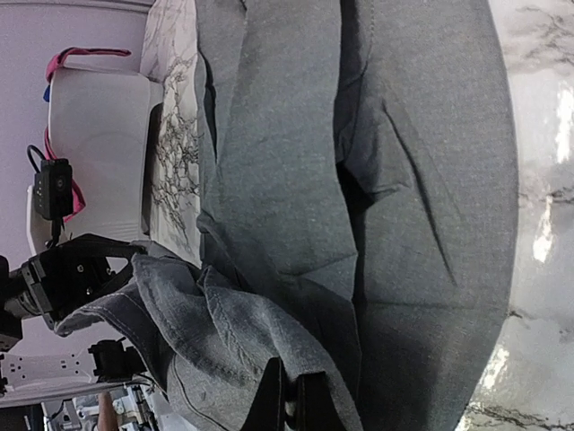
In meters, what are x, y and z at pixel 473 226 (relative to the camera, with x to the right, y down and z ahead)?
(0.078, 0.005, 0.107)

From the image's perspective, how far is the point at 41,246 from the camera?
9.02 inches

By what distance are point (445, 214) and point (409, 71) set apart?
0.067 m

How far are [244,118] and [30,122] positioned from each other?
25.03 inches

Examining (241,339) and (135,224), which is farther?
(135,224)

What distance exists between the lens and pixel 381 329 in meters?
0.145

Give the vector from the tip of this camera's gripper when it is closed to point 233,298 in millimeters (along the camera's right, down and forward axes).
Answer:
(-23, -12, 47)

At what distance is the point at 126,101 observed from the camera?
0.388 meters

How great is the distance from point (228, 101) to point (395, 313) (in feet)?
0.642

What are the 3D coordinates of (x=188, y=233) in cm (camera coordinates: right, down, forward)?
(-10.6, 2.3, 35.1)

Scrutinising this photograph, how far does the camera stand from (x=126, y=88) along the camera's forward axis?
380 millimetres

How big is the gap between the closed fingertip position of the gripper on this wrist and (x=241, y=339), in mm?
40

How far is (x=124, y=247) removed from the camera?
240 mm

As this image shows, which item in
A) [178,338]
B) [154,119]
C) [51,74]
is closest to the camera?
[178,338]

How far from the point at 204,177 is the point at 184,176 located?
0.069 m

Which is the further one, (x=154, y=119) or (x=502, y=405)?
(x=154, y=119)

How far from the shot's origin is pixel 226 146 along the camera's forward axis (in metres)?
0.224

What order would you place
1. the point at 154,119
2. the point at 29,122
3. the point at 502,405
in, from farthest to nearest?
the point at 29,122 → the point at 154,119 → the point at 502,405

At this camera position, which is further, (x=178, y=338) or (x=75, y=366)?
(x=75, y=366)

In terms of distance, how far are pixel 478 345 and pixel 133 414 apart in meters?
1.635

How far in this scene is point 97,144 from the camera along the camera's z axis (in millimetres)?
381

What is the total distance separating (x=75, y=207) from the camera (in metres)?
0.355

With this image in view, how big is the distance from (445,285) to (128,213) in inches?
18.90

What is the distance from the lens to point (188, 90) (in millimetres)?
339

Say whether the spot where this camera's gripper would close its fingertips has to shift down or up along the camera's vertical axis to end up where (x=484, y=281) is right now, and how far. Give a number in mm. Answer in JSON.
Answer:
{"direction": "up", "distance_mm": 24}

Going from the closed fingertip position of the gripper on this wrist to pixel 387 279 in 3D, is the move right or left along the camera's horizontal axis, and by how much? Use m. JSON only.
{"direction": "right", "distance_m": 0.051}

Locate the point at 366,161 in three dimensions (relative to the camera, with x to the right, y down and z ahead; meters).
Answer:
(0.043, -0.026, 0.147)
